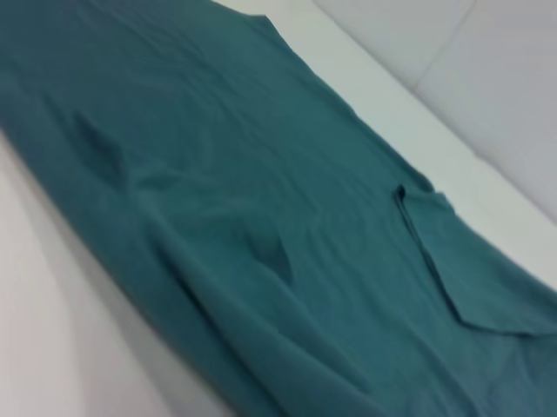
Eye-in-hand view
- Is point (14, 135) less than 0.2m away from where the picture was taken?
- No.
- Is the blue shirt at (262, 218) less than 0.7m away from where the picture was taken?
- Yes.
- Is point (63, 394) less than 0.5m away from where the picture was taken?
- Yes.
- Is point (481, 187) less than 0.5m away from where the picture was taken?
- No.
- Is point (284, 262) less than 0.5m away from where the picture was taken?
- Yes.
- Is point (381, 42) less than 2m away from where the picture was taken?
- Yes.
